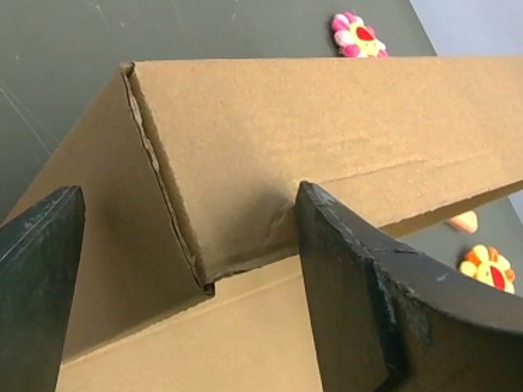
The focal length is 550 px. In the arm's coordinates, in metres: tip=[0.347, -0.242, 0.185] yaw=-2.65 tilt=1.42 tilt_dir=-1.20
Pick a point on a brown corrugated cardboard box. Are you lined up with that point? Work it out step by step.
Brown corrugated cardboard box: at (190, 155)
Spot straight below the gripper: (186, 197)
Gap right in the image ≈ -0.007 m
Gap up in the image ≈ 0.005 m
Image right, in the arm's axes = (cos(yaw), sin(yaw)) = (cos(-2.65), sin(-2.65)) = (-0.882, -0.472)
Image up, in the arm's axes = (-sin(yaw), cos(yaw)) = (0.472, -0.882)
Move = gap right × image right + gap up × image up = -0.007 × (-0.882, -0.472) + 0.005 × (0.472, -0.882) = (0.009, -0.001) m
New position = tip + move = (0.347, -0.242) + (0.009, -0.001) = (0.356, -0.243) m
Length of the move = √(0.009² + (-0.001)²) = 0.009 m
Lined up (within 0.02 m)? 0.009 < 0.02, so yes
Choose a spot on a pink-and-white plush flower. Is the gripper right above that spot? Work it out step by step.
Pink-and-white plush flower: at (354, 38)
Spot straight below the gripper: (186, 197)
Gap right in the image ≈ 0.300 m
Gap up in the image ≈ 0.280 m
Image right, in the arm's axes = (cos(yaw), sin(yaw)) = (cos(-2.65), sin(-2.65)) = (-0.882, -0.472)
Image up, in the arm's axes = (-sin(yaw), cos(yaw)) = (0.472, -0.882)
Move = gap right × image right + gap up × image up = 0.300 × (-0.882, -0.472) + 0.280 × (0.472, -0.882) = (-0.132, -0.389) m
New position = tip + move = (0.347, -0.242) + (-0.132, -0.389) = (0.215, -0.631) m
Length of the move = √((-0.132)² + (-0.389)²) = 0.411 m
Lined up (within 0.02 m)? 0.411 ≥ 0.02, so no
